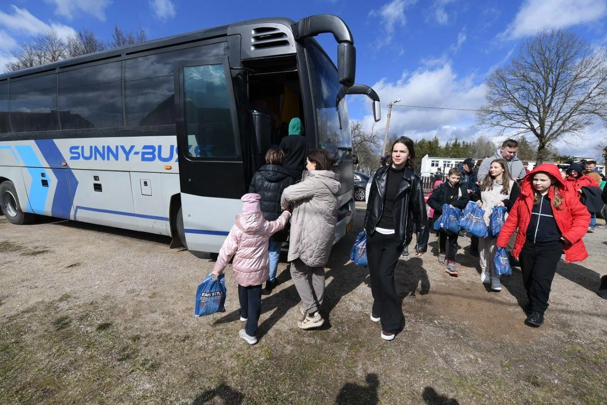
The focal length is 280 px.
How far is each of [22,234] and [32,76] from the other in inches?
133

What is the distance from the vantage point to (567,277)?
4.44 meters

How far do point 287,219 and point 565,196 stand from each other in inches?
115

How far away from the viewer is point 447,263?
15.0 ft

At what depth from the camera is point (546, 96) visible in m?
25.0

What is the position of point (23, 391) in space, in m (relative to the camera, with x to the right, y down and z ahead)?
(-2.10, 1.42, 2.12)

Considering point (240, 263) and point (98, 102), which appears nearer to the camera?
point (240, 263)

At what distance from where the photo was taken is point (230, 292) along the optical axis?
3.71 meters

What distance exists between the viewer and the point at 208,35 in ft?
12.8

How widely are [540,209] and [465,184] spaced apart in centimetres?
194

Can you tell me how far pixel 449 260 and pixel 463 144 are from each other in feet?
282

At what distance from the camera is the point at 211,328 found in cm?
292

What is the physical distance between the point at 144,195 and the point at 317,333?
12.1ft

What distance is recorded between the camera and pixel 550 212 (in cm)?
298

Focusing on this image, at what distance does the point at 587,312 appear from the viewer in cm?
340

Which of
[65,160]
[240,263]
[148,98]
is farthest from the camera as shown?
[65,160]

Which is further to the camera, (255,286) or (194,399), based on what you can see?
(255,286)

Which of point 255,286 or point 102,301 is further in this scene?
point 102,301

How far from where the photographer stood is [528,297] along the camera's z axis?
358cm

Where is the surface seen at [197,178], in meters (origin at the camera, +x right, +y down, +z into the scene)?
(-1.51, -0.34, 3.99)

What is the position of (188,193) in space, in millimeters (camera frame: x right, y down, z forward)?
(-1679, -138, 4086)

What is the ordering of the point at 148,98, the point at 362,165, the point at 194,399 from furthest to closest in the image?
the point at 362,165, the point at 148,98, the point at 194,399

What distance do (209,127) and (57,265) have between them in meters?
3.35
